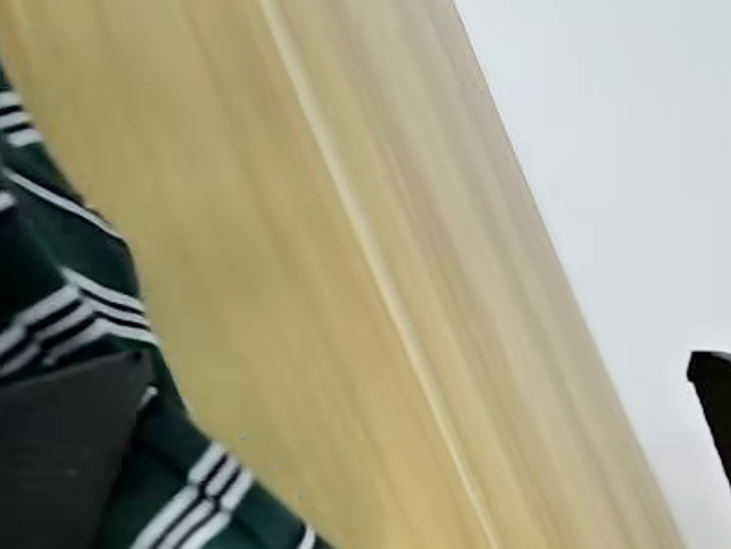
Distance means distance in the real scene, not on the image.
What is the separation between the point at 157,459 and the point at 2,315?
38 mm

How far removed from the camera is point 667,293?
511mm

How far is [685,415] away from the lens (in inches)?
21.22

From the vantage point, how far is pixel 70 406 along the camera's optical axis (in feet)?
0.240

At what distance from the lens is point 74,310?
0.102 metres

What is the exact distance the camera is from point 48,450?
0.068m

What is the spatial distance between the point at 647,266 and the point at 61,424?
533mm

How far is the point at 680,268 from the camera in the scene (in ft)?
1.648

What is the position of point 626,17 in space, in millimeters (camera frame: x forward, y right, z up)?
(484, 217, 212)

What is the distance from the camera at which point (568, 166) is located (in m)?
0.526

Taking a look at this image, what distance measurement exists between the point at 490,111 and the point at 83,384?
48.7 cm

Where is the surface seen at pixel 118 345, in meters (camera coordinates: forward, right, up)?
(0.112, -0.050, -0.014)

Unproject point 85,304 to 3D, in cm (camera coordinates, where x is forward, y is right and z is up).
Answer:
(10.5, -5.2, -0.6)

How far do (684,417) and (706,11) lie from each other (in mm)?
359

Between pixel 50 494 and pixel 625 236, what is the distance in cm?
53.1

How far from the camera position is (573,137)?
0.519 metres

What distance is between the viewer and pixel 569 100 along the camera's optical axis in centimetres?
51.4
